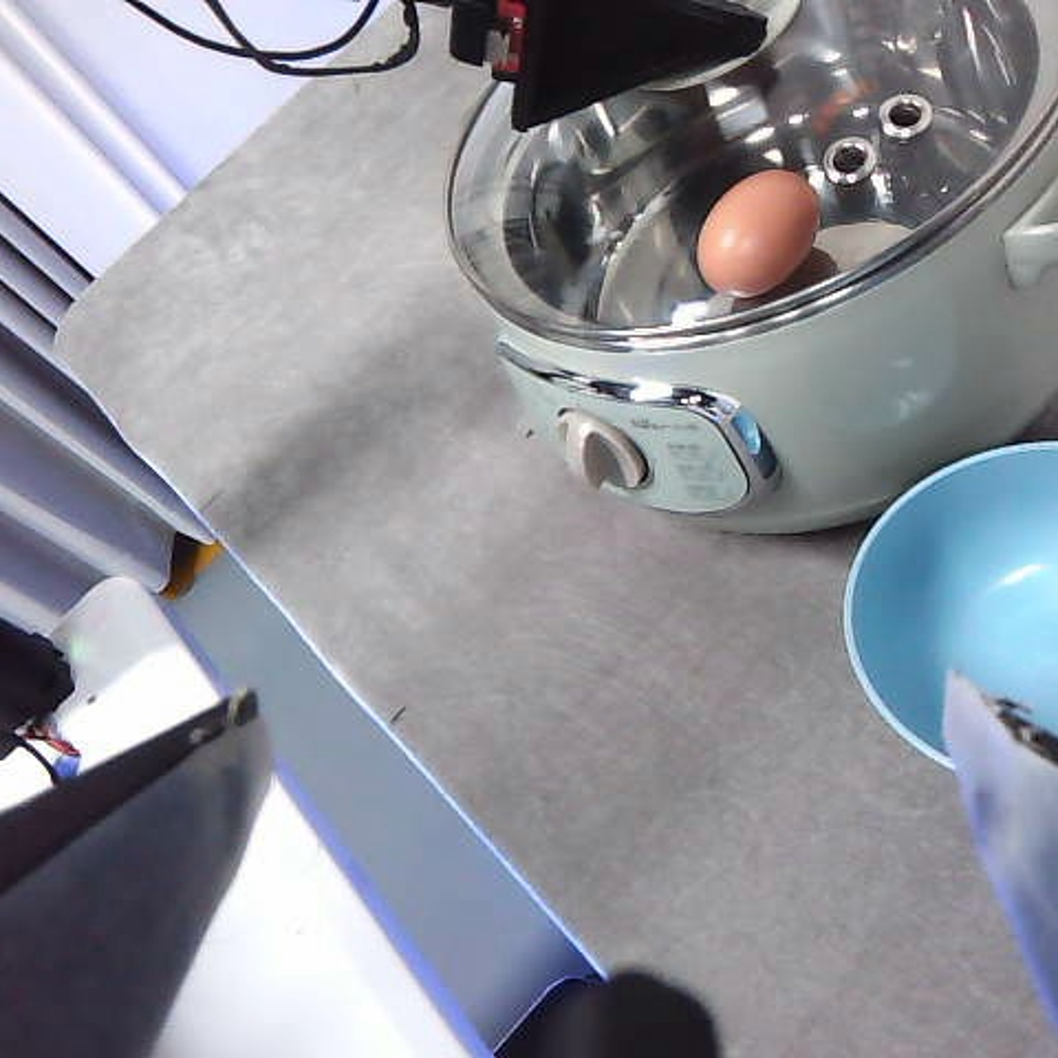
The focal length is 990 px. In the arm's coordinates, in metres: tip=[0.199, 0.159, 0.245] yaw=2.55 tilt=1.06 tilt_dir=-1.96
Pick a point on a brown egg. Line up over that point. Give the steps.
Brown egg: pixel (761, 230)
Where the gripper would land: (868, 1048)
Offset right in the image ≈ 0.014 m, after correcting for the viewing angle (in raw pixels, the point is left of the landing spot)
Offset up in the image ≈ 0.278 m
Image right, in the arm's axes = (cos(yaw), sin(yaw)) = (cos(2.55), sin(2.55)) = (-0.830, 0.558)
Image up, in the arm's axes = (-sin(yaw), cos(yaw)) = (-0.558, -0.830)
Move = offset right · image right + offset up · image up = 0.014 · (-0.830, 0.558) + 0.278 · (-0.558, -0.830) = (-0.167, -0.223) m
New position = tip + move = (0.199, 0.159) + (-0.167, -0.223) = (0.032, -0.064) m
Distance to move = √((-0.167)² + (-0.223)²) = 0.279 m
Lined up before the move (within 0.02 m)? 0.279 ≥ 0.02, so no
